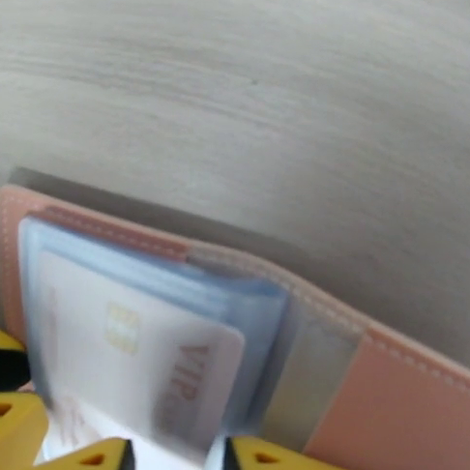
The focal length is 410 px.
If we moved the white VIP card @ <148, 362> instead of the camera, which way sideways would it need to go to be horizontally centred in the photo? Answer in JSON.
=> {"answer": "right"}
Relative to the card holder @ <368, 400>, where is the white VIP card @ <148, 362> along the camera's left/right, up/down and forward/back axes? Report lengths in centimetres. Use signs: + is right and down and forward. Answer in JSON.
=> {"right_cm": -4.7, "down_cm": -0.6, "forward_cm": 1.6}
